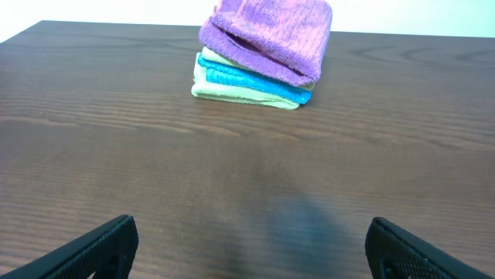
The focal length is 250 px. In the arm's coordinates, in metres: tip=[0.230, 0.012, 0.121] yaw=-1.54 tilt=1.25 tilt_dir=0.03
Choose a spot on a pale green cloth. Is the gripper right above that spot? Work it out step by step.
Pale green cloth: pixel (209, 90)
Spot straight below the gripper: below the picture
Gap right in the picture ≈ -0.056 m
Gap up in the picture ≈ 0.252 m
Picture right, in the arm's axes = (cos(yaw), sin(yaw)) = (cos(-1.54), sin(-1.54)) = (0.031, -1.000)
Picture up, in the arm's axes = (-sin(yaw), cos(yaw)) = (1.000, 0.031)
Move = gap right × picture right + gap up × picture up = -0.056 × (0.031, -1.000) + 0.252 × (1.000, 0.031) = (0.250, 0.064) m
Goal = tip + move = (0.230, 0.012) + (0.250, 0.064) = (0.480, 0.076) m
Length of the move = √(0.250² + 0.064²) = 0.258 m
Lined up (within 0.02 m)? 0.258 ≥ 0.02, so no
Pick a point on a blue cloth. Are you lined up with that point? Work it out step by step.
Blue cloth: pixel (226, 74)
Spot straight below the gripper: below the picture
Gap right in the picture ≈ -0.031 m
Gap up in the picture ≈ 0.256 m
Picture right, in the arm's axes = (cos(yaw), sin(yaw)) = (cos(-1.54), sin(-1.54)) = (0.031, -1.000)
Picture up, in the arm's axes = (-sin(yaw), cos(yaw)) = (1.000, 0.031)
Move = gap right × picture right + gap up × picture up = -0.031 × (0.031, -1.000) + 0.256 × (1.000, 0.031) = (0.255, 0.039) m
Goal = tip + move = (0.230, 0.012) + (0.255, 0.039) = (0.485, 0.051) m
Length of the move = √(0.255² + 0.039²) = 0.258 m
Lined up (within 0.02 m)? 0.258 ≥ 0.02, so no
